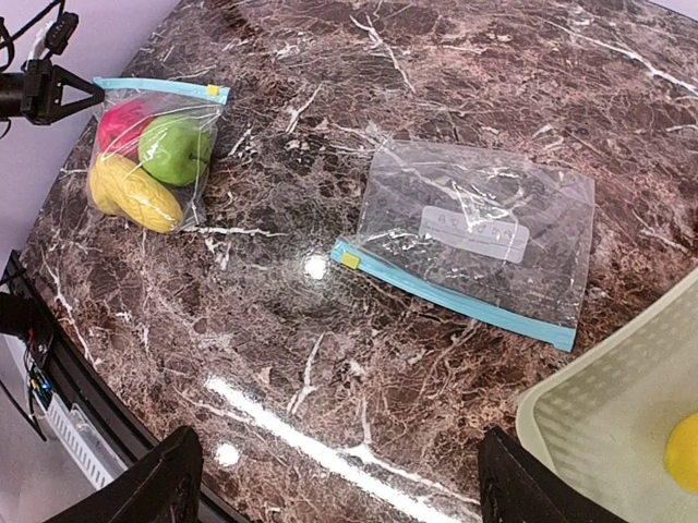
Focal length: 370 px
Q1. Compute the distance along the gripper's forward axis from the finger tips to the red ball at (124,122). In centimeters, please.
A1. 31.5 cm in the pointing direction.

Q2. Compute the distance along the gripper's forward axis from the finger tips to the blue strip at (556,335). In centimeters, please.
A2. 12.6 cm in the pointing direction.

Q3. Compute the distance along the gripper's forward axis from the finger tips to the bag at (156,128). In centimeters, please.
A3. 30.2 cm in the pointing direction.

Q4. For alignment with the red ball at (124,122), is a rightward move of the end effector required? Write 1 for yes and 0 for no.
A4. 0

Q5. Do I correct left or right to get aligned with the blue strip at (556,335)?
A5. My answer: right.

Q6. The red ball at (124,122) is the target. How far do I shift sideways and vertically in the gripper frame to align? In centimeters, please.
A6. In the gripper's frame, pointing the fingers straight at the red ball at (124,122) calls for a shift of 23.7 cm to the left and 7.7 cm up.

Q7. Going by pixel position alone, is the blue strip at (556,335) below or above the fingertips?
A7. The blue strip at (556,335) appears above the fingertips in the photo.

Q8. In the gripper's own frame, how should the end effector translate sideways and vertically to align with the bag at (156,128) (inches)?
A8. The alignment correction needed for the bag at (156,128) in the gripper frame is 7.5 in to the left and 2.6 in up.

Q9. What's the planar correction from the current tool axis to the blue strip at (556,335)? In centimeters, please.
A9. Move 15.5 cm to the right and 6.0 cm down.

